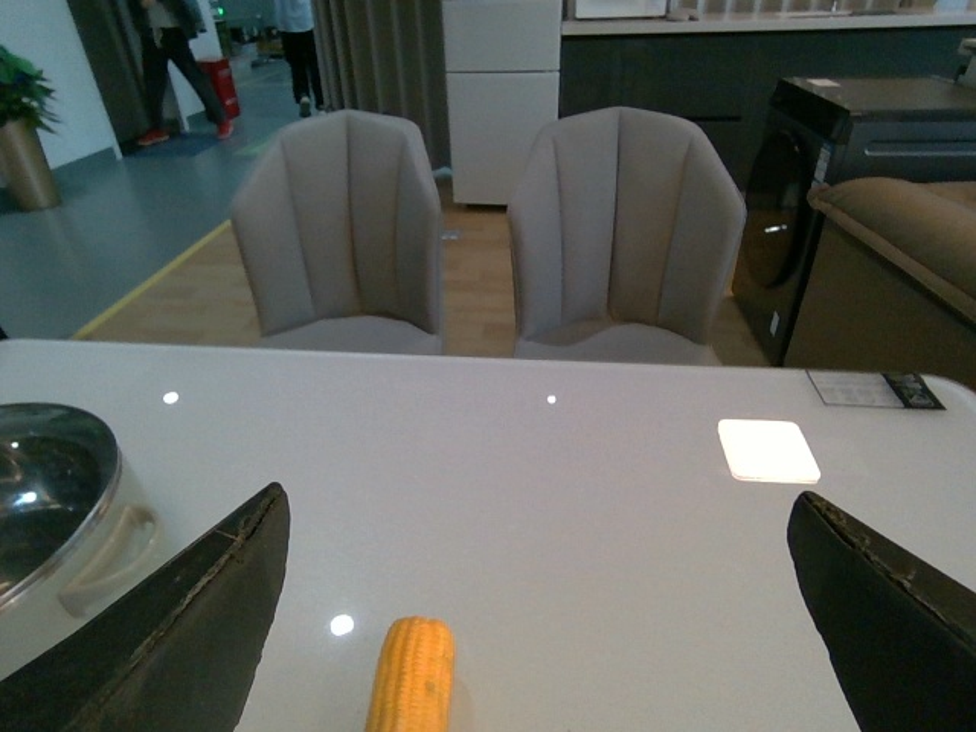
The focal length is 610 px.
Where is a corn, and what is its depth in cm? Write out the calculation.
Pixel: (415, 670)
Opposite edges: (377, 672), (452, 680)
Size in pixels = √((452 − 377)² + (680 − 672)²) = 75 px
Real size ≈ 4.9 cm
Distance from the camera = focal length × real size / size in pixels = 610 × 4.9 / 75 = 39.9 cm
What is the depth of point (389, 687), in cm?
37.2
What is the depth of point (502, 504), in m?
0.59
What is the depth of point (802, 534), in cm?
9.6
